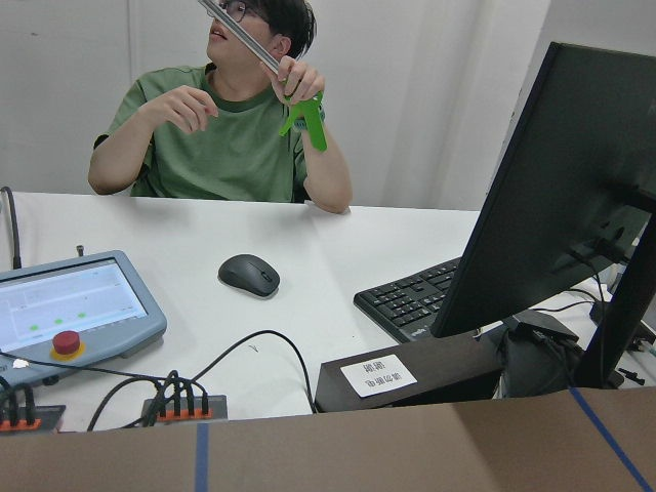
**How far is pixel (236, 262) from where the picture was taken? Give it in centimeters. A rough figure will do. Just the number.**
79

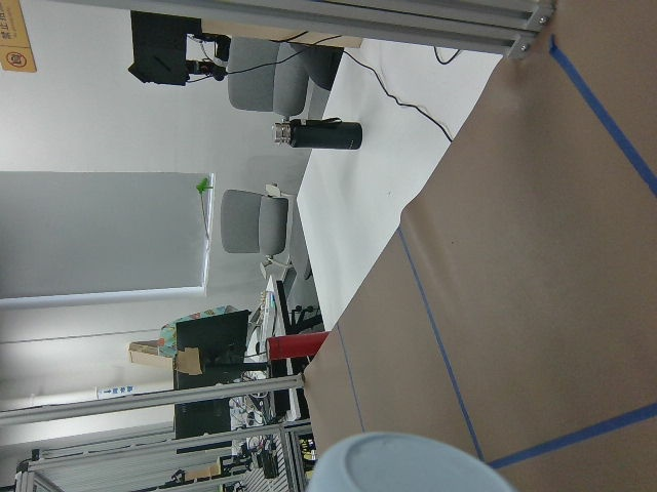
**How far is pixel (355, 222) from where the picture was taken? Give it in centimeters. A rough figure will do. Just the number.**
130

